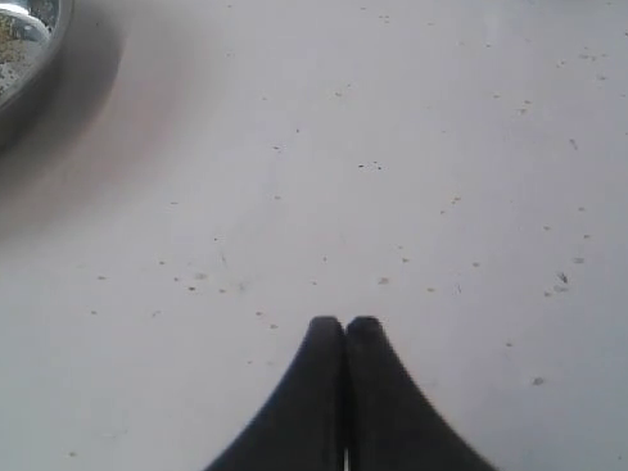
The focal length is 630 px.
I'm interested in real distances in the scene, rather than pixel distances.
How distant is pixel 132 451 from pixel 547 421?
0.146m

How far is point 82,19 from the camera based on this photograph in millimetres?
418

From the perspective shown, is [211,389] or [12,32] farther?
[12,32]

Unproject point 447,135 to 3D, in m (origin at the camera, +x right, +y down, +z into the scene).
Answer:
(0.067, -0.050, 0.313)

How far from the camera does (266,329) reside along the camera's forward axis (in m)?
0.257

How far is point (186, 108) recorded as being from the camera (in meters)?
0.348

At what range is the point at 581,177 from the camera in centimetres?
28.7

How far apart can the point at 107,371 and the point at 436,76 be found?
0.222 metres

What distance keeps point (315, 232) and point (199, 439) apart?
0.098m

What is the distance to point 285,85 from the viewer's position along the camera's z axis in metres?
0.352

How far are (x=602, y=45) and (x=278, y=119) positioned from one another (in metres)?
0.186

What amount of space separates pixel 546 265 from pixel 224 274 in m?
0.136

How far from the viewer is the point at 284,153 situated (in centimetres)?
31.8

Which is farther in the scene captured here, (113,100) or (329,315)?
(113,100)

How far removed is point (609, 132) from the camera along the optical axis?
0.303m

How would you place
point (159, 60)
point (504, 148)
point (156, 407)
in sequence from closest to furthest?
point (156, 407) < point (504, 148) < point (159, 60)

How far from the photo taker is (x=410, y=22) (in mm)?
376

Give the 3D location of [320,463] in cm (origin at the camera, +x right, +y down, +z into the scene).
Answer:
(0.1, 2.6, 7.3)

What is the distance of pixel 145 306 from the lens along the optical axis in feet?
0.890

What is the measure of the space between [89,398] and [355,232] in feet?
0.410

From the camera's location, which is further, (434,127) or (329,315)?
(434,127)

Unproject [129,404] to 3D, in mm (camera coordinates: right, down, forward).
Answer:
(-69, 63, 245)

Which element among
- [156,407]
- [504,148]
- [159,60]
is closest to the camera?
[156,407]
